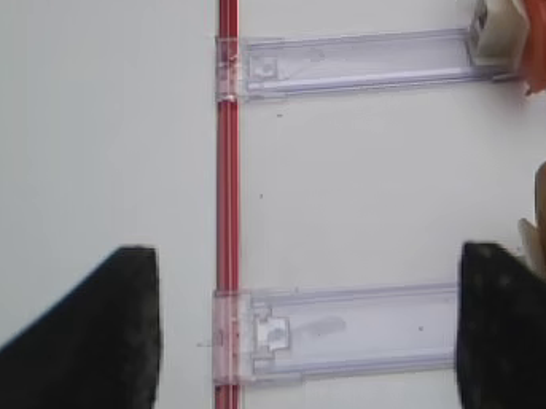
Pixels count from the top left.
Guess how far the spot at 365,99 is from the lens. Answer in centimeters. 39.0 centimeters.
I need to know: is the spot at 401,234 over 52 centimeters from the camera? Nope.
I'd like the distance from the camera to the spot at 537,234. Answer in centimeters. 31.3 centimeters.
